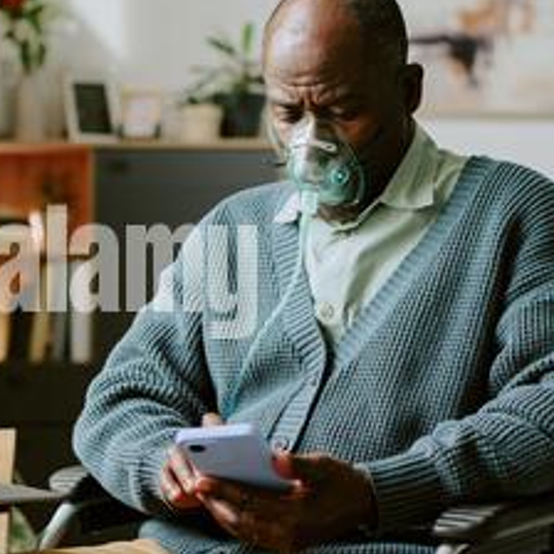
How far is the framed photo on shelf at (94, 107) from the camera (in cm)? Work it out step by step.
Edges: (91, 80), (91, 142)
True size ≈ 18.4 cm
Size in pixels = 142 - 80 = 62 px
Focal length ≈ 1570 px
Depth = focal length · true size / size in pixels = 1570 · 18.4 / 62 = 465.9 cm
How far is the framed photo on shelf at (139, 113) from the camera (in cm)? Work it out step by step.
Edges: (141, 87), (141, 139)
True size ≈ 15.3 cm
Size in pixels = 139 - 87 = 52 px
Depth = focal length · true size / size in pixels = 1570 · 15.3 / 52 = 461.9 cm
